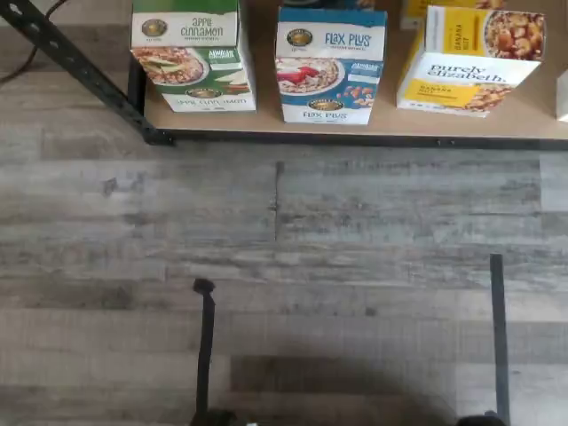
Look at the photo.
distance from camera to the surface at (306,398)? about 838 millimeters
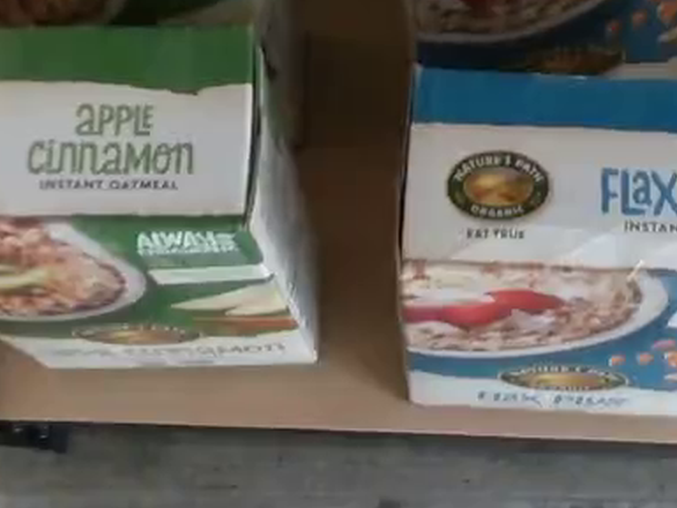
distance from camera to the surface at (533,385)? about 418 millimeters
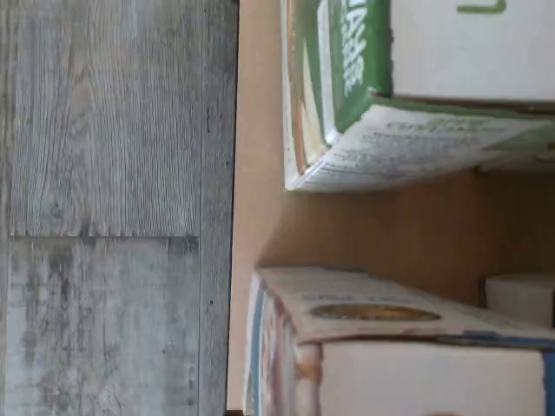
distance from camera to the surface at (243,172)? about 299 millimeters
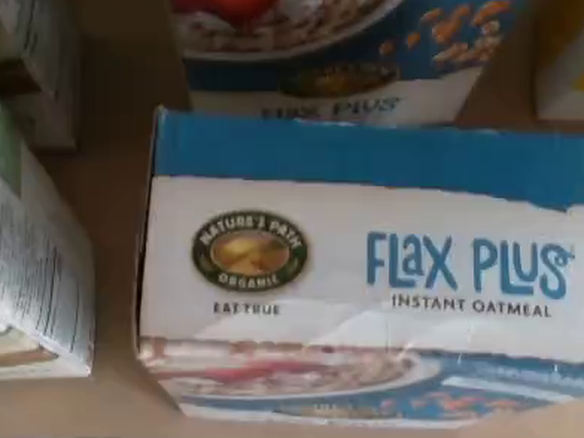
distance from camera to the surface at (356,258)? about 223 millimeters
